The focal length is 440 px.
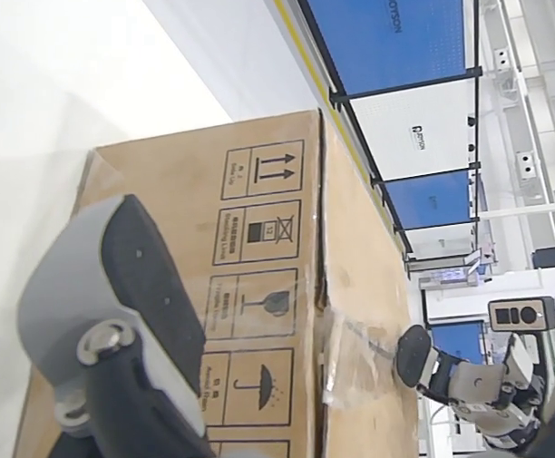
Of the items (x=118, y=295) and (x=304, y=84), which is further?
(x=304, y=84)

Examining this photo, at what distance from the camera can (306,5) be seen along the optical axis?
2.488 metres

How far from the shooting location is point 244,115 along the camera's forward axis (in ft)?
6.146

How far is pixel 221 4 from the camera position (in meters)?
1.781

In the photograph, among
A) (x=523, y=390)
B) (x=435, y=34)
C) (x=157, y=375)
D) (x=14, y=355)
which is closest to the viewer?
(x=157, y=375)

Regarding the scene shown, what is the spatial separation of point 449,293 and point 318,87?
4381mm

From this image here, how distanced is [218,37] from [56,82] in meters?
1.573

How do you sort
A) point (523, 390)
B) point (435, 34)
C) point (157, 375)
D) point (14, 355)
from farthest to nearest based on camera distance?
1. point (435, 34)
2. point (523, 390)
3. point (14, 355)
4. point (157, 375)

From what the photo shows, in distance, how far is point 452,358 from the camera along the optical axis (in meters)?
0.418

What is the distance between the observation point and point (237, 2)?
6.235 feet

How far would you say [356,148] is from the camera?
3.608 meters

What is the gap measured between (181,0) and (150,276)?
1.634 m

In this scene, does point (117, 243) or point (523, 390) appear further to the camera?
point (523, 390)

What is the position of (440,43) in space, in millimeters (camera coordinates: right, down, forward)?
(1051, -1224, 2640)

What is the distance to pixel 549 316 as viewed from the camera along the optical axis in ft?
1.325

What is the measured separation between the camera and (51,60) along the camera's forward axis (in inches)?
11.61

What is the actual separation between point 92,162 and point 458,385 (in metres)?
0.362

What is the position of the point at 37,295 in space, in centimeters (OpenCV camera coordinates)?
(-4.8, 1.3, 9.8)

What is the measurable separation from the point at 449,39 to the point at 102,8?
9.183 ft

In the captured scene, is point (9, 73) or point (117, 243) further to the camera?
point (9, 73)

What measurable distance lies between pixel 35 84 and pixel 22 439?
200 mm

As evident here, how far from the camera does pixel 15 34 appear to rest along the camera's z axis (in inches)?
10.79

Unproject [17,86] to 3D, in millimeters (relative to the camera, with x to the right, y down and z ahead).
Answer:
(-150, -83, 274)
